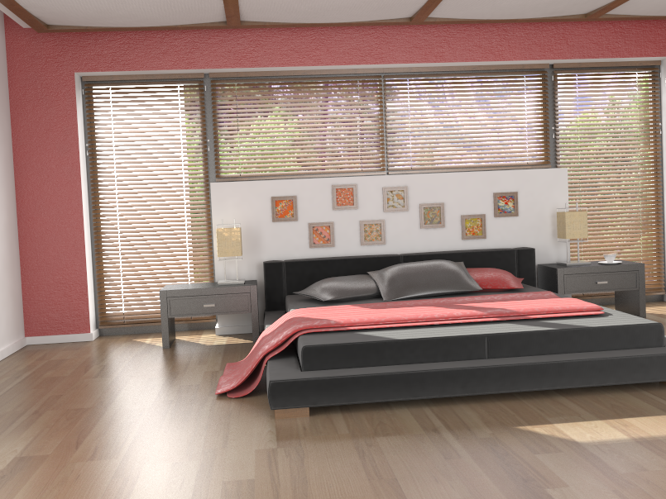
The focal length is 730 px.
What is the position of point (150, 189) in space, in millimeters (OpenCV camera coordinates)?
(-1499, -492, 6011)

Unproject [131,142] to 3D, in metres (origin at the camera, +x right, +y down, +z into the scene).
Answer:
(-1.64, -0.87, 5.98)

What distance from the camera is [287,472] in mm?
2736

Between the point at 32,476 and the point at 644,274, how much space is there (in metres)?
4.59

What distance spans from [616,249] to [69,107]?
4.70m

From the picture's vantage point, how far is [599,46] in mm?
6079

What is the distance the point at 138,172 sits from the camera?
5919mm

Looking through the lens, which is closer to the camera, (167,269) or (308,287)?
(308,287)

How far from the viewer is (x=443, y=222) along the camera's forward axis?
5.92 m

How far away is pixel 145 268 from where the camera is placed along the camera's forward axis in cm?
599

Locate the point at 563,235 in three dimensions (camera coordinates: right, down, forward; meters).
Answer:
(1.82, -0.11, 5.77)

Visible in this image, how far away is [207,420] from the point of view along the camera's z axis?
345 centimetres

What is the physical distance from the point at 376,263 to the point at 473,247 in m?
0.86

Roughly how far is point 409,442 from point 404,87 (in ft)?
12.6

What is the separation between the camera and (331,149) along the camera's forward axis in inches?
240

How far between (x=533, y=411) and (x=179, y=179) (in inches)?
145

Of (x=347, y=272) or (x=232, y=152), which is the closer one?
(x=347, y=272)

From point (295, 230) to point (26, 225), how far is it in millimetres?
2091

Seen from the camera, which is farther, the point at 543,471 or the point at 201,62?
the point at 201,62

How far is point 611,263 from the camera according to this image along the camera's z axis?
568 cm

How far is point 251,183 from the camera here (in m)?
5.75

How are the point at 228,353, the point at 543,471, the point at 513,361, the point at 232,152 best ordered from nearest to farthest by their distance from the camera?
the point at 543,471 < the point at 513,361 < the point at 228,353 < the point at 232,152

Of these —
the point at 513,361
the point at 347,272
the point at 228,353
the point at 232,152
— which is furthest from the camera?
the point at 232,152
